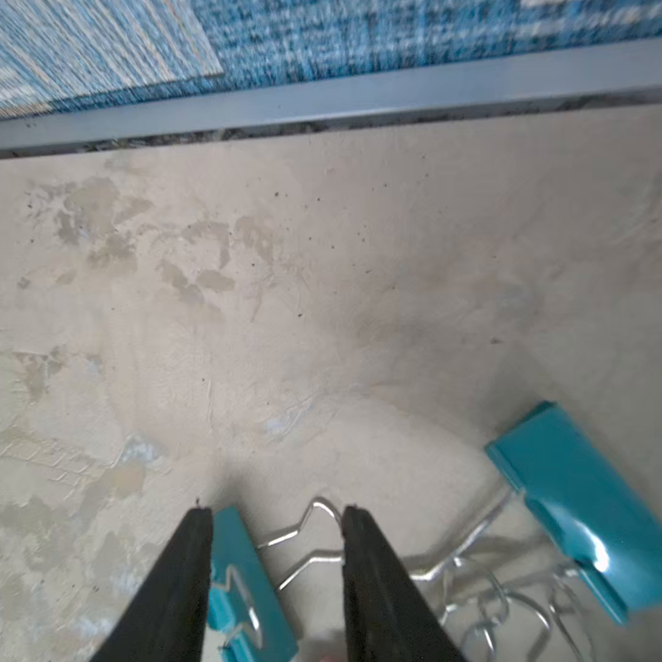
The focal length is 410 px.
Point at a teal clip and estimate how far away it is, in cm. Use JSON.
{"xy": [639, 570], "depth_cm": 10.8}
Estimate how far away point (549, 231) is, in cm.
14.6
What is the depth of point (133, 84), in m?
0.242
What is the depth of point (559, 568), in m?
0.127
